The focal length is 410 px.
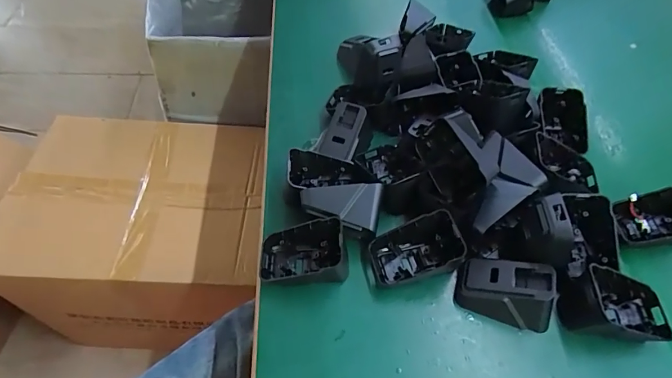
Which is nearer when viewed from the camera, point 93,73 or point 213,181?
point 213,181

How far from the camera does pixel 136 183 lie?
786 millimetres

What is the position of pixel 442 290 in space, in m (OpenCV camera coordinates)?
(0.083, 0.079, 0.322)

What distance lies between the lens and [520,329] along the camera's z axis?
303 mm

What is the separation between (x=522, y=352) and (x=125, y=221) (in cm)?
66.5

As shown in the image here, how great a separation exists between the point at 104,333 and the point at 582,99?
0.956 meters

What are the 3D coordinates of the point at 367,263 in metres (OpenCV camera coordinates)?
(0.026, 0.061, 0.338)

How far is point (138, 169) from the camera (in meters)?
0.928

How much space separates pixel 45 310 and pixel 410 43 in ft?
2.723

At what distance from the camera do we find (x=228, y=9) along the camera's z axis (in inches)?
40.61

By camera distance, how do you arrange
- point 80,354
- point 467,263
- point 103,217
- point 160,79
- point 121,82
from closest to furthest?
point 467,263 < point 103,217 < point 160,79 < point 80,354 < point 121,82

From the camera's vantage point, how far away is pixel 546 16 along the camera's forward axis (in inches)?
41.40

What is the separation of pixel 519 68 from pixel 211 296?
0.571 metres

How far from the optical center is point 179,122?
0.882 metres

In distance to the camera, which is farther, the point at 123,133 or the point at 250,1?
the point at 250,1

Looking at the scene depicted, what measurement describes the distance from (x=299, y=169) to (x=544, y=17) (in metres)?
0.985

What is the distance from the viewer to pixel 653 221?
0.358 metres

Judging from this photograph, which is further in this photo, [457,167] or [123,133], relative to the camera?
[123,133]

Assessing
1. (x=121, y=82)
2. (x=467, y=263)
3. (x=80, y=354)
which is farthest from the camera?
(x=121, y=82)

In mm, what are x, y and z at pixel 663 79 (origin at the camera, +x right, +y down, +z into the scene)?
(880, -294, 1111)

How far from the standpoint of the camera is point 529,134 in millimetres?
366

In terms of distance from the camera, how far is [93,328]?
854 millimetres

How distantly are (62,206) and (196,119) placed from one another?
30.0cm
